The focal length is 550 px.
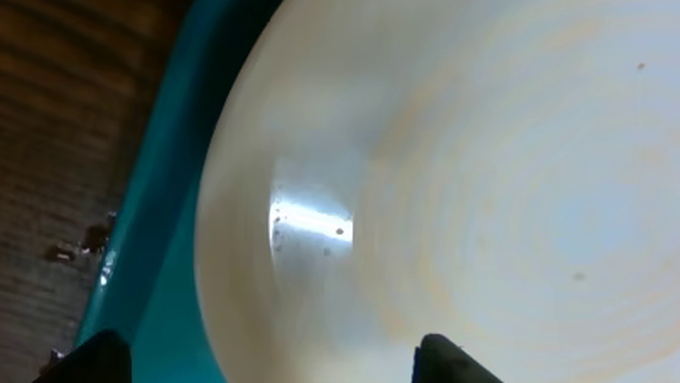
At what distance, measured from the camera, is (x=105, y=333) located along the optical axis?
87 mm

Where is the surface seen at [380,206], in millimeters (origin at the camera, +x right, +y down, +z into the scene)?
(9, 3, 133)

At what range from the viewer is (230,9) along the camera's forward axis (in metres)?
0.123

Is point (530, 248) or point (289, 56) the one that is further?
point (530, 248)

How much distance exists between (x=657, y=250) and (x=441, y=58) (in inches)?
3.26

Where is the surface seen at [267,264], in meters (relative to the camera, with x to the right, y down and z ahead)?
(-0.017, 0.017, 0.129)

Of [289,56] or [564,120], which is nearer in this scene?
[289,56]

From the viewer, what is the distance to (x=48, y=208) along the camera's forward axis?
136 millimetres

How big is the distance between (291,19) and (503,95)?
53 mm

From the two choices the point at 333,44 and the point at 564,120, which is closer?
the point at 333,44

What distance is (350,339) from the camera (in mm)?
143

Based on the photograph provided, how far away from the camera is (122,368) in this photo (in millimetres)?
92

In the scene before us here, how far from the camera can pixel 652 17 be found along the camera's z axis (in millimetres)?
128

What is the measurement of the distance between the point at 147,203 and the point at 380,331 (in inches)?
2.69

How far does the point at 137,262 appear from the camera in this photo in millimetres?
141

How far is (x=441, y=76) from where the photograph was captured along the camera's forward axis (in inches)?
4.85

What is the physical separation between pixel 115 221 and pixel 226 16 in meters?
0.061

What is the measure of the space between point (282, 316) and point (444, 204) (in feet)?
0.157

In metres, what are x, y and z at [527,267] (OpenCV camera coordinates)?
(0.048, 0.019, 0.149)

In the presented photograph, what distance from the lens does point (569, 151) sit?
0.453 feet

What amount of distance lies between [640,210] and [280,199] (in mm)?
93
